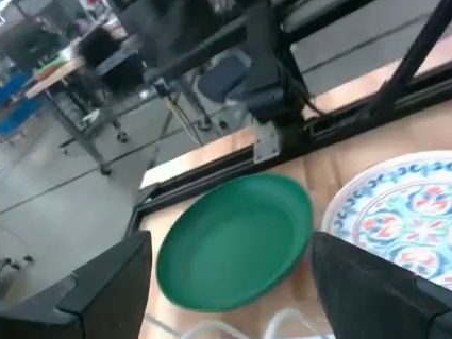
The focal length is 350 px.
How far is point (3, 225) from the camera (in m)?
3.372
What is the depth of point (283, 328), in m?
0.405
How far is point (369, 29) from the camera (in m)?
2.706
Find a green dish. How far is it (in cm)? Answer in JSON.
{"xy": [236, 246], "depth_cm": 53.3}
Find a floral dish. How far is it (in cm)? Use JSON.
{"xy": [442, 224], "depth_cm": 38.7}
